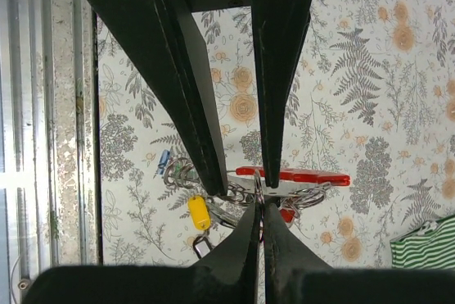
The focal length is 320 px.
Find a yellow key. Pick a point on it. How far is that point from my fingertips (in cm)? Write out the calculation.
Where the fingertips would meet: at (263, 207), depth ≈ 14.9 cm
Yellow key: at (197, 206), depth ≈ 42.2 cm
Forward = object depth - fingertip depth = 42.2 - 14.9 = 27.3 cm
Right of the fingertips ≈ -8.8 cm
Down from the fingertips ≈ 3.3 cm
Distance = √(forward² + right² + down²) = √(27.3² + (-8.8)² + 3.3²) = 28.9 cm
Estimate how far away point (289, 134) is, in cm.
47.1
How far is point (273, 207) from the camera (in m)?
0.134
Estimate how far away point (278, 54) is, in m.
0.092
